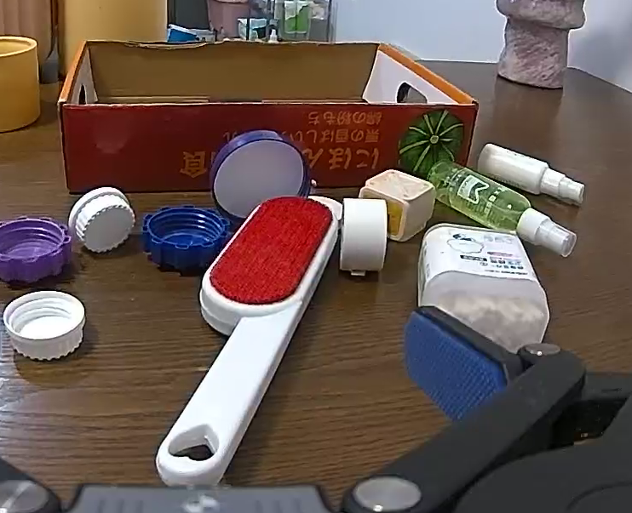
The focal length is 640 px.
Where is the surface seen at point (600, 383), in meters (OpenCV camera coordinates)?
(0.047, 0.022, 0.097)

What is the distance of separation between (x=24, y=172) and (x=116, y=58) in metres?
0.199

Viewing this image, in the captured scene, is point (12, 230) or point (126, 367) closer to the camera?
point (126, 367)

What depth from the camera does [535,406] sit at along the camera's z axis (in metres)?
0.086

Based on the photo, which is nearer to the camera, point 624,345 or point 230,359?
point 230,359

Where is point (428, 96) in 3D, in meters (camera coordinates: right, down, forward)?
(0.107, -0.146, 0.578)

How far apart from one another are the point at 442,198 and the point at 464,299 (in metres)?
0.189

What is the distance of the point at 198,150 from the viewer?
17.86 inches

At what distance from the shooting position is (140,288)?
1.179 feet

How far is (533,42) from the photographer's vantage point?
0.853 m

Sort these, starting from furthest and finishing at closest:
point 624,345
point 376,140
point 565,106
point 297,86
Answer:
1. point 565,106
2. point 297,86
3. point 376,140
4. point 624,345

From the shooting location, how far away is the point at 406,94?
0.631 meters

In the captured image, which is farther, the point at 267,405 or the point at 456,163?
the point at 456,163

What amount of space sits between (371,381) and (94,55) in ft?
1.546

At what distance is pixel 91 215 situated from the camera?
362 mm

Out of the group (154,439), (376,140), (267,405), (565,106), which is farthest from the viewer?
(565,106)

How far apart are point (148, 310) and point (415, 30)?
1568 mm

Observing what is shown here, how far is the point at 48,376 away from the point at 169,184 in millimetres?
214

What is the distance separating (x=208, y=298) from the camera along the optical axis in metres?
0.321

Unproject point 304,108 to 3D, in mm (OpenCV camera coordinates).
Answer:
(-7, -108, 458)

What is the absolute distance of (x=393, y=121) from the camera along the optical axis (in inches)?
19.06

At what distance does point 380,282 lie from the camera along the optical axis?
39.1 centimetres

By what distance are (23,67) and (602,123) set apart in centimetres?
68.3
